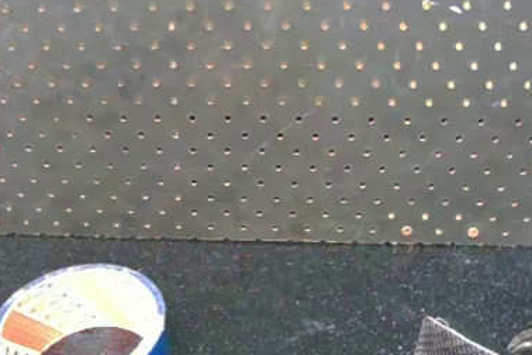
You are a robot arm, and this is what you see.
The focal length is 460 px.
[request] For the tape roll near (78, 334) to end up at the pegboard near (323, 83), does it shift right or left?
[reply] right
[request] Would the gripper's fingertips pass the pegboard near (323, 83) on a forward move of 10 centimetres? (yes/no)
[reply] no
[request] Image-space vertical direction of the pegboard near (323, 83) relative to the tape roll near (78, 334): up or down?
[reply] up
